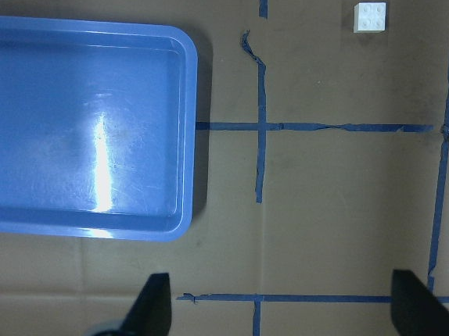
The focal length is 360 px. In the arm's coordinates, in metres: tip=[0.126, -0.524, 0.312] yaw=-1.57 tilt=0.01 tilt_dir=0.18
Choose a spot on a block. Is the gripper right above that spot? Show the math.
Block: at (369, 13)
Where the gripper would land: (262, 169)
Error right in the image ≈ 0.128 m
Error up in the image ≈ 0.186 m
Image right, in the arm's axes = (cos(yaw), sin(yaw)) = (cos(-1.57), sin(-1.57)) = (0.001, -1.000)
Image up, in the arm's axes = (-sin(yaw), cos(yaw)) = (1.000, 0.001)
Move = error right × image right + error up × image up = 0.128 × (0.001, -1.000) + 0.186 × (1.000, 0.001) = (0.186, -0.128) m
New position = tip + move = (0.126, -0.524) + (0.186, -0.128) = (0.312, -0.652) m
Distance to move = √(0.186² + (-0.128)²) = 0.226 m
Lined up (within 0.02 m)? 0.226 ≥ 0.02, so no
